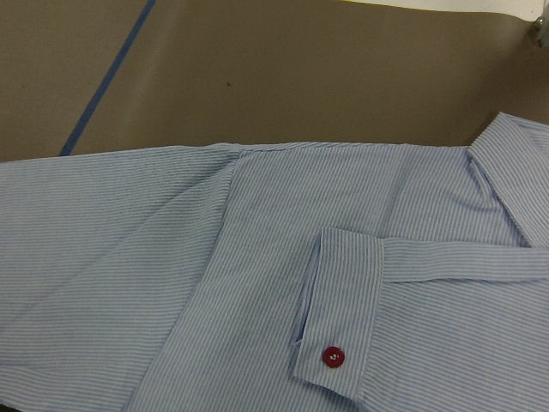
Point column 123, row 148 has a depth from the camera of 34.7 cm.
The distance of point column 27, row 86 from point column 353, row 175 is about 33.3 cm.
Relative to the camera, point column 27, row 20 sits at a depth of 43.1 cm.
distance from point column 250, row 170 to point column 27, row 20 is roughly 32.6 cm
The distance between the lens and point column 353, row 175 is 30.5 cm.
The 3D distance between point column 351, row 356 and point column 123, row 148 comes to 25.2 cm.
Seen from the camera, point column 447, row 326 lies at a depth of 25.2 cm.
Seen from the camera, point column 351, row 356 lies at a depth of 25.2 cm.
